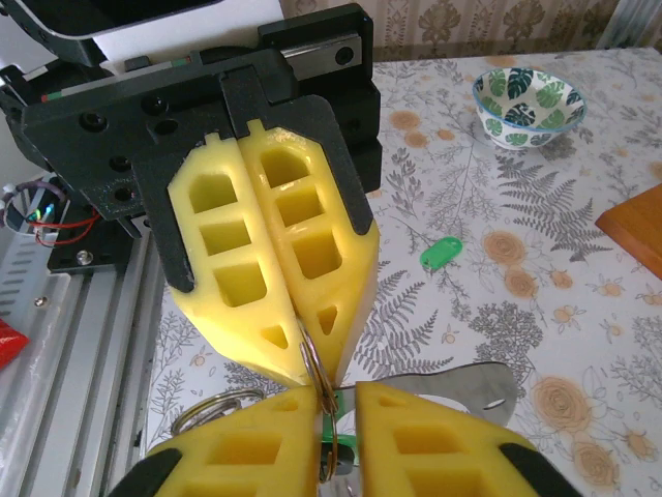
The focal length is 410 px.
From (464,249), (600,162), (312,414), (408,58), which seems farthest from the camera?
(408,58)

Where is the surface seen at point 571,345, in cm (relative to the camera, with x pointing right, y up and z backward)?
(19.5, -8.0, -32.9)

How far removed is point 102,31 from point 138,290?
1.002ft

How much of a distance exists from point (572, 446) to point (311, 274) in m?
0.28

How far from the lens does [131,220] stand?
14.1 centimetres

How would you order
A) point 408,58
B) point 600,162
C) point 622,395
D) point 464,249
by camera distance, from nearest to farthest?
point 622,395 → point 464,249 → point 600,162 → point 408,58

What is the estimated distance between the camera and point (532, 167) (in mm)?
460

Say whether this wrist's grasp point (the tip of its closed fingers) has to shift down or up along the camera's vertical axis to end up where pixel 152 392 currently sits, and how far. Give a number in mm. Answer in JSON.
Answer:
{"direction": "down", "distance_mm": 75}

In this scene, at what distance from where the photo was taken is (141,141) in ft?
0.37

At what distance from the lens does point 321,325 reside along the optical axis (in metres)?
0.09

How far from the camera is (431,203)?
0.42 m

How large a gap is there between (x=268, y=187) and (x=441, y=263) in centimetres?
30.2

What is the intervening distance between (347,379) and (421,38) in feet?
1.91

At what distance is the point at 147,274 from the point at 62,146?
0.967 ft

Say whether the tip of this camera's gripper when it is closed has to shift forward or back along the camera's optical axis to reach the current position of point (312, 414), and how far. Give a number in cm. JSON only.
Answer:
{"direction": "back", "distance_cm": 1.9}

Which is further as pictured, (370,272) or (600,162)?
(600,162)

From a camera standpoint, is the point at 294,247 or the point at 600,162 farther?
the point at 600,162

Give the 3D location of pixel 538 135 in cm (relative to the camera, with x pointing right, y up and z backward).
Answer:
(21.6, 11.9, -42.4)

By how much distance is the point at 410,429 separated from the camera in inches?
2.78

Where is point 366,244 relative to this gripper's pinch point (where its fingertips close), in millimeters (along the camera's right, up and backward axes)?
(7, 36, -4)

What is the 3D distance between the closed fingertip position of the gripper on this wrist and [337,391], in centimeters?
0.2

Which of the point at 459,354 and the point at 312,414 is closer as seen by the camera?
the point at 312,414

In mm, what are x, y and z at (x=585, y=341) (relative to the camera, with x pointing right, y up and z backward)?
(209, -77, -331)

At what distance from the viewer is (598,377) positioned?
312 millimetres

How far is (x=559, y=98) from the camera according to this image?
47.1cm

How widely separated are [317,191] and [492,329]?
0.29m

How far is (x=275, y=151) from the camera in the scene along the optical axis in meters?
0.10
